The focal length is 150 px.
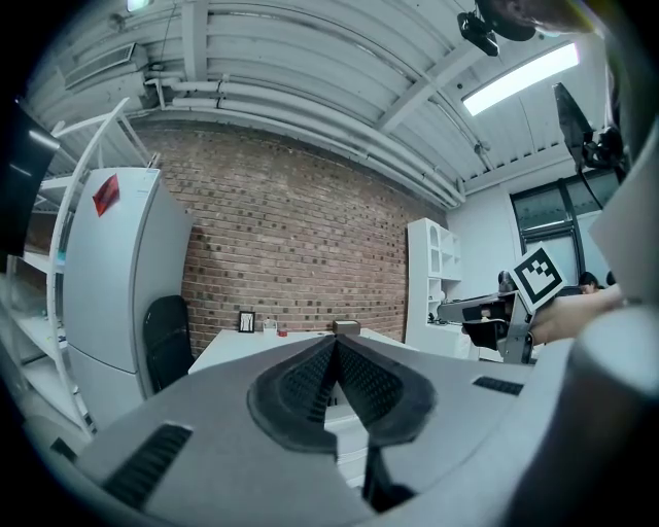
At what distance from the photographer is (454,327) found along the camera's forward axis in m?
1.163

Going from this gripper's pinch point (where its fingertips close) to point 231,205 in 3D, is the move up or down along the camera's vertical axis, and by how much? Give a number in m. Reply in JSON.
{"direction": "up", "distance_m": 0.468}

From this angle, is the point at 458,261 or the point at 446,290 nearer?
the point at 458,261

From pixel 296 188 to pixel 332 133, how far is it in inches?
24.84

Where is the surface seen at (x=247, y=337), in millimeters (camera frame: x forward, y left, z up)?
(872, 543, -494)

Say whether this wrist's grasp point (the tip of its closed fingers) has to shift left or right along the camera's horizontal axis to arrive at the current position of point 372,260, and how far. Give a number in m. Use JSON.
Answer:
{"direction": "right", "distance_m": 0.389}

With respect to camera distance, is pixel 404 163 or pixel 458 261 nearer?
pixel 404 163

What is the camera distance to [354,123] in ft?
3.533

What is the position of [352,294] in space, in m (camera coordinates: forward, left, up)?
(1.368, -0.186, -0.308)

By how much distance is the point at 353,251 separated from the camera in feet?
4.655

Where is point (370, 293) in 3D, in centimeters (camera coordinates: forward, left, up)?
(145.2, -36.8, -32.0)

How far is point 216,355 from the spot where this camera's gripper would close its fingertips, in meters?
0.817

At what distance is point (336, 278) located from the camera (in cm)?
131.6

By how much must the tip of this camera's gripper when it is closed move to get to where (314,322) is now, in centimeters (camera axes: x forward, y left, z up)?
(108.5, 14.7, -44.7)

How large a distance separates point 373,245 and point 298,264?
776 millimetres

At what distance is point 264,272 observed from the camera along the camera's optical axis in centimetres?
107.6

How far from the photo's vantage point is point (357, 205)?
149.8 centimetres

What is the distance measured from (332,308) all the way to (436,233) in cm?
141.7

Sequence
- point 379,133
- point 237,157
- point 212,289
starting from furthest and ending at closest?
1. point 379,133
2. point 237,157
3. point 212,289

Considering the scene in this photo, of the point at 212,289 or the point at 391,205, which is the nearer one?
the point at 212,289

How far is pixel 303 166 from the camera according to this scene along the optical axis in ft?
4.235

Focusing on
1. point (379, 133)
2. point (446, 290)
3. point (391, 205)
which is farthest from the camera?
point (446, 290)

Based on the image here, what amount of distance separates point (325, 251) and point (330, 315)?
539 millimetres

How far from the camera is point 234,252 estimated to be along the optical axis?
39.25 inches

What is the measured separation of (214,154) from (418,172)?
212.6 centimetres

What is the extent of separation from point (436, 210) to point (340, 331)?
7.835 feet

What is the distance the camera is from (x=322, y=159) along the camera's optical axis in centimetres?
139.1
